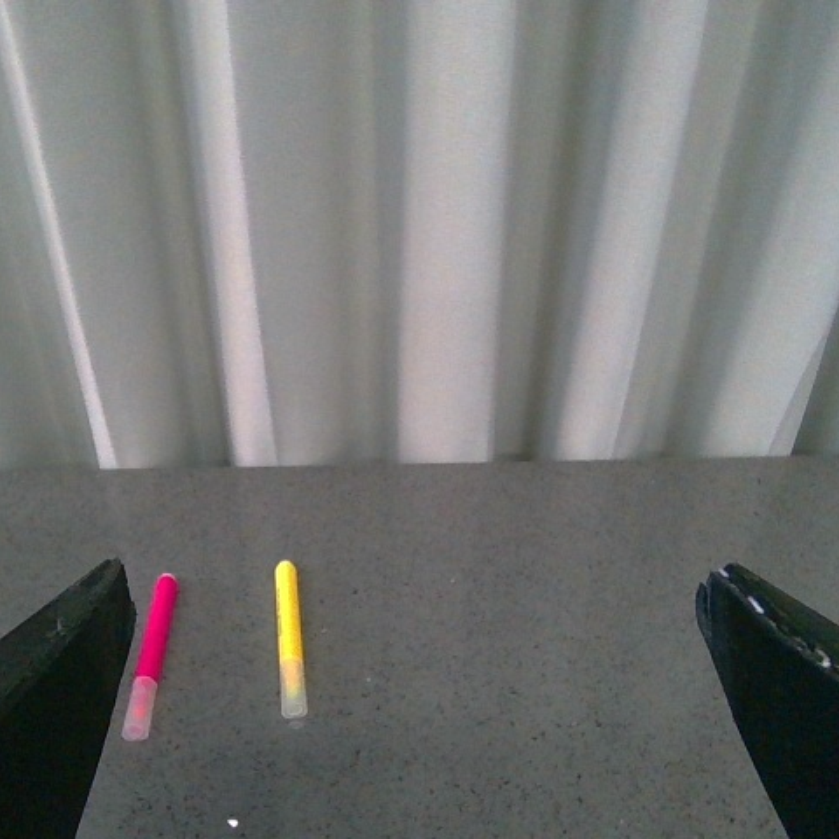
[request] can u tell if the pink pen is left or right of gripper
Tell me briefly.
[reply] Going by the photo, left.
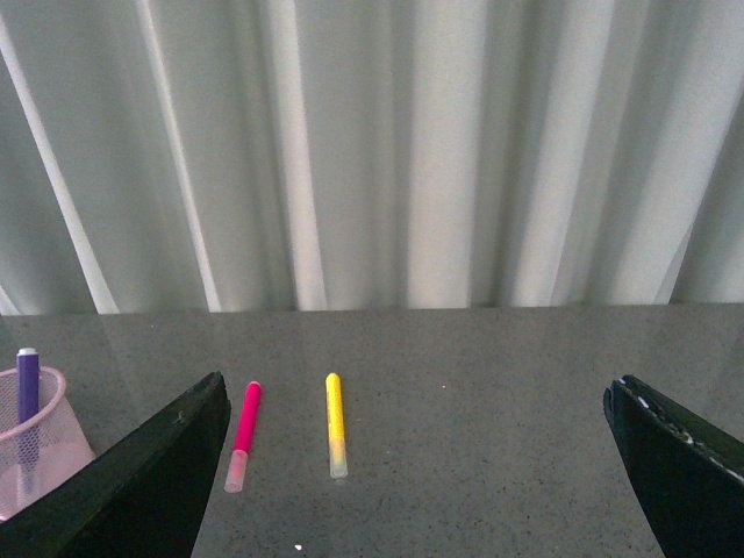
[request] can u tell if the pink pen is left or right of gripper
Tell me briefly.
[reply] Going by the photo, left.
